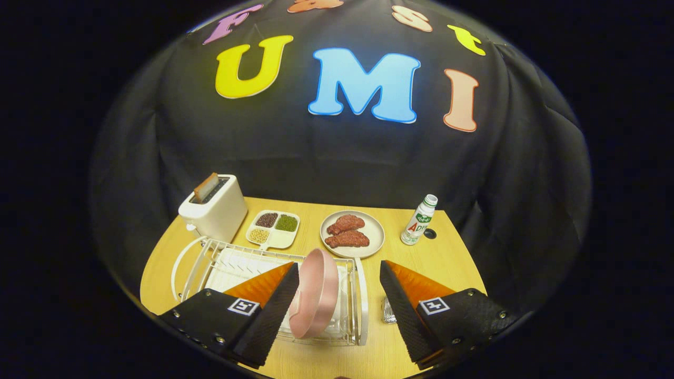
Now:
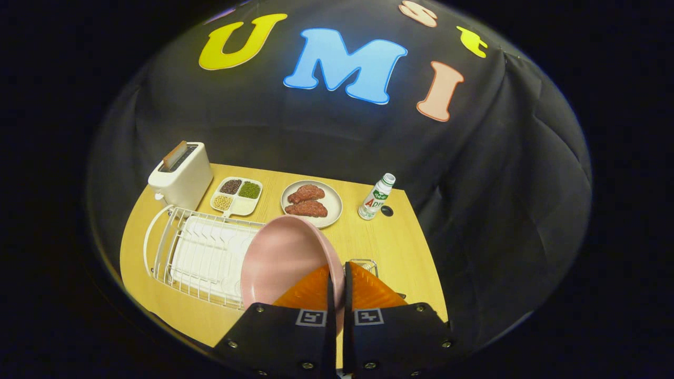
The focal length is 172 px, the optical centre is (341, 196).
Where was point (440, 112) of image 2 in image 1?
[467, 122]
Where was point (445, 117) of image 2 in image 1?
[472, 126]
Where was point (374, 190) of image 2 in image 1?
[416, 213]
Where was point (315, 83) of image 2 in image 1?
[340, 108]
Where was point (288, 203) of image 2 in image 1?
[328, 235]
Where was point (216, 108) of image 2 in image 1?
[243, 140]
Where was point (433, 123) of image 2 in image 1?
[462, 135]
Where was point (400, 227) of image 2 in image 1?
[445, 248]
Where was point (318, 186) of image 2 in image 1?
[357, 215]
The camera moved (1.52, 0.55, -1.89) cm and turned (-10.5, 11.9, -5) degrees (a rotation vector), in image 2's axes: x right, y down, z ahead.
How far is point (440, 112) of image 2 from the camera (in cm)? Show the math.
Match in image 1: (467, 122)
Lens distortion: too large to triangulate
Depth by eye ~ 49.6 cm
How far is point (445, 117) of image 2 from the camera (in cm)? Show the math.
Match in image 1: (472, 126)
Lens distortion: too large to triangulate
Depth by eye ~ 51.2 cm
